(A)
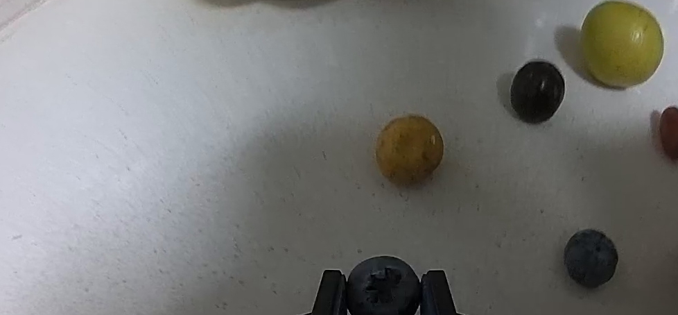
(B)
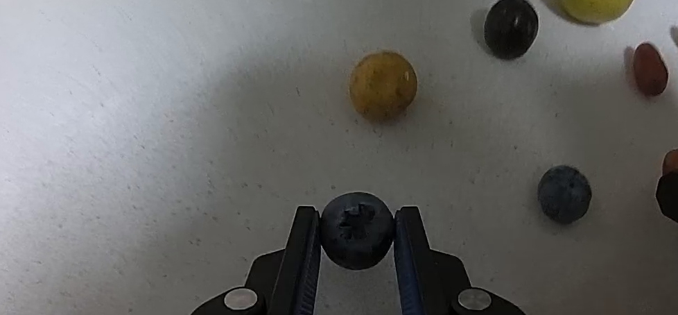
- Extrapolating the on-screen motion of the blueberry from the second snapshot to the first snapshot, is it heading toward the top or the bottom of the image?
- The bottom
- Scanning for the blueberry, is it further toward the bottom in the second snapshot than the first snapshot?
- No
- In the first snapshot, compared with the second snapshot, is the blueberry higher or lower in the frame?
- Lower
